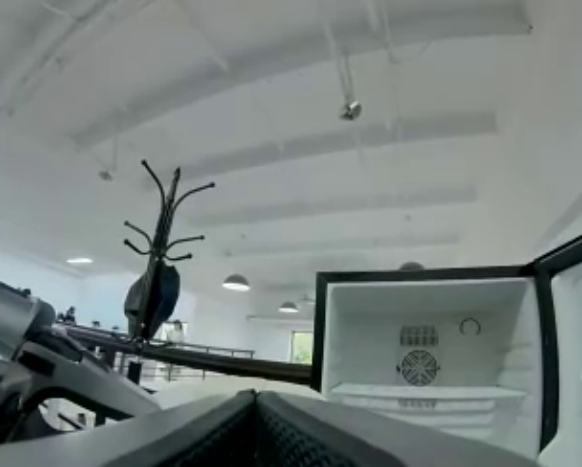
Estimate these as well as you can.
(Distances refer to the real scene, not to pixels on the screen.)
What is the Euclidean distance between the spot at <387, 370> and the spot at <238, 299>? 23.3 feet.
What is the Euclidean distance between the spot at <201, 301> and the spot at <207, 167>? 12.5 feet.
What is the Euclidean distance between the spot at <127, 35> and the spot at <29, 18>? 4.2 feet.
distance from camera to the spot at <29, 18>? 7.1 feet.
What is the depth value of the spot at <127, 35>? 9.7 feet.
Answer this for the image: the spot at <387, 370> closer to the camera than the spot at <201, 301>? Yes.
